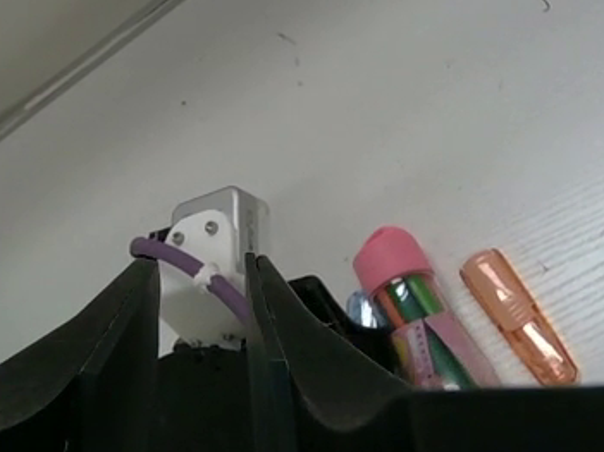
Prompt: Compare the depth of the surface at <74, 378> and the surface at <138, 124>. Which is farther? Tell me briefly.
Response: Probably the surface at <138, 124>.

Prompt: How much farther from the viewer is the surface at <358, 274> than the surface at <131, 341>? Tell me briefly.
Response: 305mm.

Prompt: Any idea how far the surface at <131, 341> is from the surface at <468, 181>? Tell me briefly.
Response: Roughly 356mm.

Prompt: Between the surface at <49, 110> and the surface at <138, 124>, what's the distance? Tell me briefly.
Response: 144mm or so.

Prompt: The surface at <468, 181> and the surface at <49, 110>: which of them is farther from the lens? Answer in a sentence.
Response: That's the surface at <49, 110>.

Prompt: Estimate the real-world distance between the surface at <358, 274> and the surface at <542, 102>. Tell me briefly.
Response: approx 156mm

